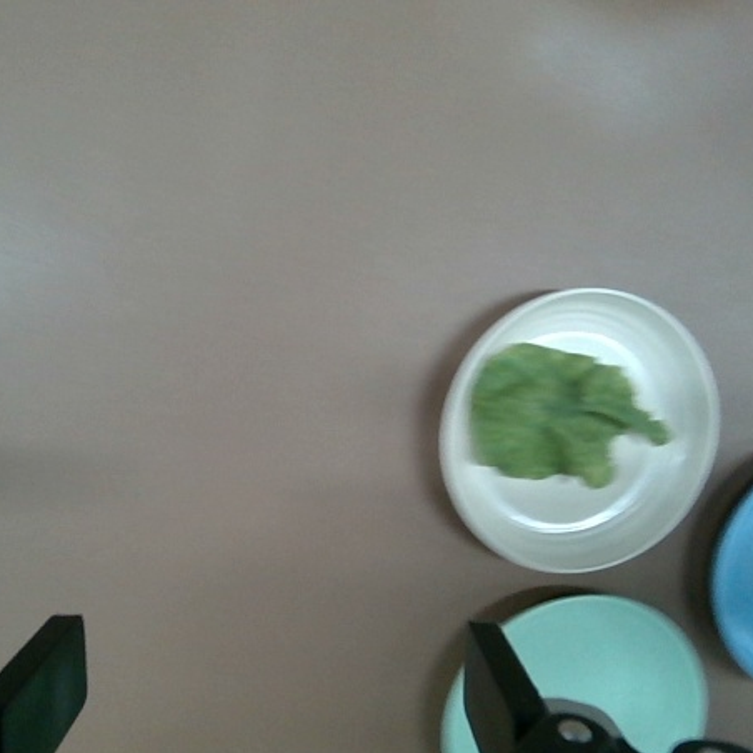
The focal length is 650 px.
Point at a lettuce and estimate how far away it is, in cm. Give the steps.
Position in the image: (553, 412)
Opposite edges: (562, 475), (576, 355)
Apparent span = sqrt((576 - 562)^2 + (475 - 355)^2) = 121 px
True span ≈ 8.5 cm
Depth = focal length * true span / apparent span = 650 * 8.5 / 121 = 45.7 cm
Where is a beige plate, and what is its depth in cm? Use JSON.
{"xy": [612, 533], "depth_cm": 46.1}
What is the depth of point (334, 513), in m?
0.446
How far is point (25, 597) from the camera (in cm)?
42.7
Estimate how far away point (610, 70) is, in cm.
43.3
